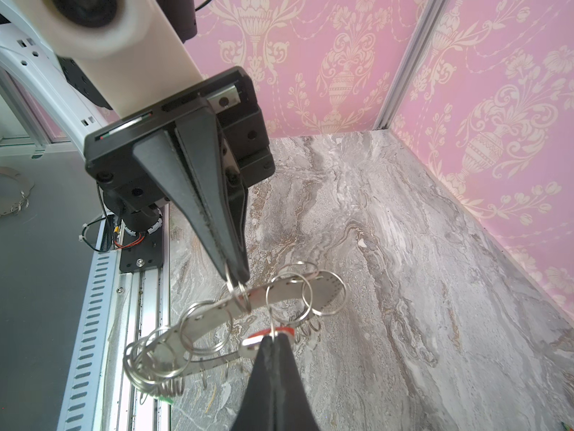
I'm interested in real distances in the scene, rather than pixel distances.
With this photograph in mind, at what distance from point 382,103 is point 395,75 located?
0.09 metres

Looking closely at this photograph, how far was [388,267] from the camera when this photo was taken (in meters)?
0.50

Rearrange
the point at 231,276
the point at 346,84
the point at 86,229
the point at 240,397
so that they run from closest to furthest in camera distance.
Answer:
the point at 240,397 < the point at 231,276 < the point at 86,229 < the point at 346,84

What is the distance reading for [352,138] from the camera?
0.78 m

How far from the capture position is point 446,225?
602 mm

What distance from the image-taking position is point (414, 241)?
1.823ft

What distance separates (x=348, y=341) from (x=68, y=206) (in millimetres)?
593

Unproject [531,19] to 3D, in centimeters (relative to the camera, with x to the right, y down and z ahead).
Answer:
(48.5, -36.6, 50.1)

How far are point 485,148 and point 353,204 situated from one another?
1.122 feet

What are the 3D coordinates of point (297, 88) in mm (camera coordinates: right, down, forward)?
(31, -352, 712)

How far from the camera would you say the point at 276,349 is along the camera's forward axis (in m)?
0.08

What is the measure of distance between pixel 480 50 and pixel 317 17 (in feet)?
1.29

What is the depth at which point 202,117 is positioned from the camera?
4.84 inches

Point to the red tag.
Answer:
[264,333]

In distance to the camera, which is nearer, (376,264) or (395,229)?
(376,264)

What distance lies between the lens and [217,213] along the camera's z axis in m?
0.11

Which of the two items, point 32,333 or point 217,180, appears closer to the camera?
point 217,180

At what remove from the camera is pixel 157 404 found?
1.039ft
